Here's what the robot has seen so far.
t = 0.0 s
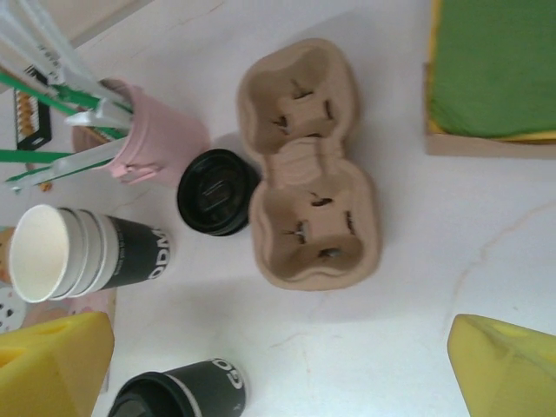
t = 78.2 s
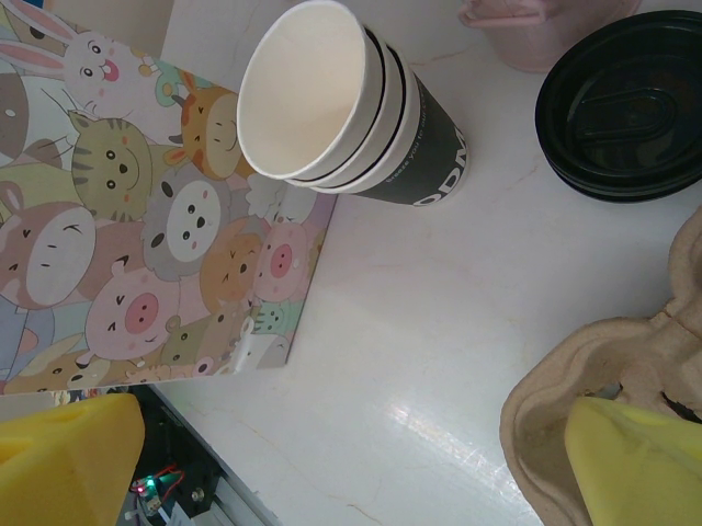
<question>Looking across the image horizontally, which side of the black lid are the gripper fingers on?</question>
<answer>left</answer>
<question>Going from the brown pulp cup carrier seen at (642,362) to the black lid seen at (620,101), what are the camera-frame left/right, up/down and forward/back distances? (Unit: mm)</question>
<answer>left by 1, up by 135, forward by 15</answer>
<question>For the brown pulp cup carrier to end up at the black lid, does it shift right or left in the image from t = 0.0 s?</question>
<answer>left</answer>
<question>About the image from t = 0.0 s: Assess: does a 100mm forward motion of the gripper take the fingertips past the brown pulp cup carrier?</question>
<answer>no</answer>
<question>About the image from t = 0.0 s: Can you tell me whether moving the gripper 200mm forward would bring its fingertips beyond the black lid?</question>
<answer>no</answer>
